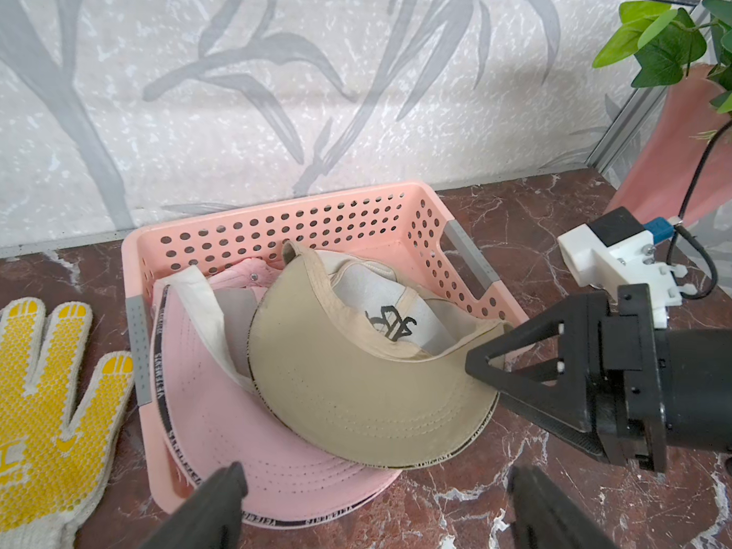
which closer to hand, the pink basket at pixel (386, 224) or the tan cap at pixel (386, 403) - The tan cap
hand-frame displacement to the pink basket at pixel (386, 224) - 0.5 inches to the right / 1.6 inches down / 13.4 inches forward
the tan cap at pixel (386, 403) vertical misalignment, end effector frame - 3.1 inches down
